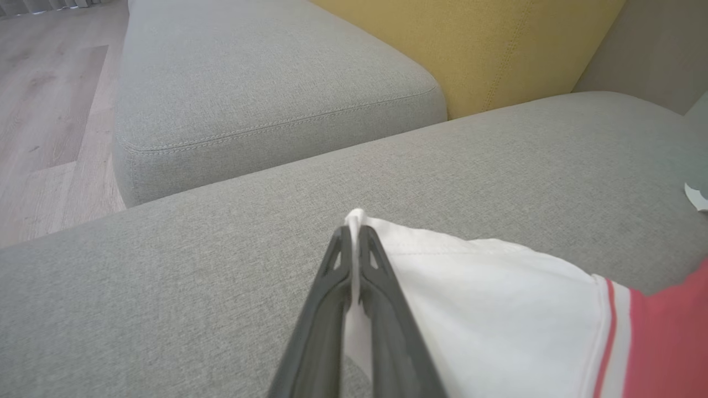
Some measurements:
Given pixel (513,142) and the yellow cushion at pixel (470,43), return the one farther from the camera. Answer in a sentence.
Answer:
Looking at pixel (513,142) and the yellow cushion at pixel (470,43), the one further back is the yellow cushion at pixel (470,43).
